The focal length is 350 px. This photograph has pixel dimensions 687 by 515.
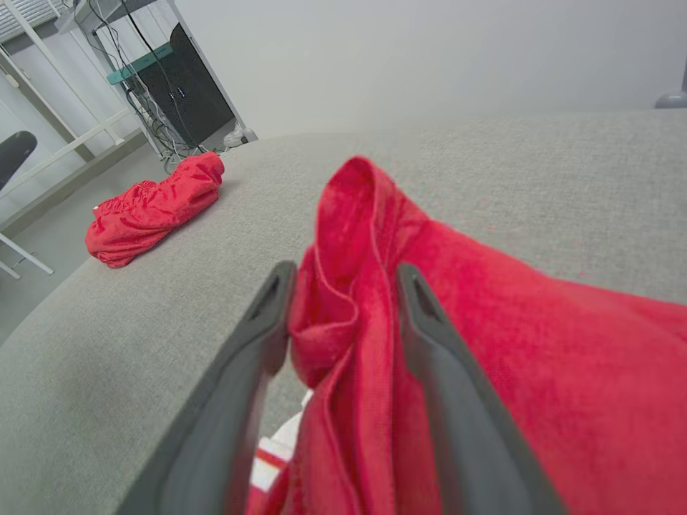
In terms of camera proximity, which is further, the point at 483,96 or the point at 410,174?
the point at 483,96

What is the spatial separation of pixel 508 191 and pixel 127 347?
29.5 cm

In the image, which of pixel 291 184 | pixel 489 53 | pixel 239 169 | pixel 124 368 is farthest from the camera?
pixel 489 53

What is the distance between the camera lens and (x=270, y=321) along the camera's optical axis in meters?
0.085

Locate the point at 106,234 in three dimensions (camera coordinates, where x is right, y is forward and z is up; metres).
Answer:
(-0.246, 0.361, 0.024)

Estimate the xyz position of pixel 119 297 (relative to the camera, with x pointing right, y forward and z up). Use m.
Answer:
(-0.209, 0.325, -0.037)

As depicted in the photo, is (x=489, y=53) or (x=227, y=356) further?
(x=489, y=53)

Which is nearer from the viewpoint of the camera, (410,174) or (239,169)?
(410,174)

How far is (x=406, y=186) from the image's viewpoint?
268 millimetres

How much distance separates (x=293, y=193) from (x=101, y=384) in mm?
215

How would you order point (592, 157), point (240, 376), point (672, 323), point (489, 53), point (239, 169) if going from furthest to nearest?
point (489, 53) → point (239, 169) → point (592, 157) → point (672, 323) → point (240, 376)

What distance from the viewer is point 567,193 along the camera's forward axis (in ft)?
0.652

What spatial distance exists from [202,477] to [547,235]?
0.616 feet

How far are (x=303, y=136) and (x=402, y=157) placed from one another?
0.704 feet

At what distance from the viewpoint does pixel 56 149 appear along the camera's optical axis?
272.6cm

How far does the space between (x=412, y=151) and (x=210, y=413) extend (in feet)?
0.969

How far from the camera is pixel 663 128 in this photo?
221 mm

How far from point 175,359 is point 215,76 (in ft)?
3.134

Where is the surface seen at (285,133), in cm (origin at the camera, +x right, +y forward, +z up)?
(-16.2, 96.5, 34.8)

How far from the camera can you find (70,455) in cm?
21.4

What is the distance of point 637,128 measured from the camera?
23.0 cm

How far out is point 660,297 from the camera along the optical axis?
0.136m

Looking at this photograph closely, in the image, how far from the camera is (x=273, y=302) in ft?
0.300
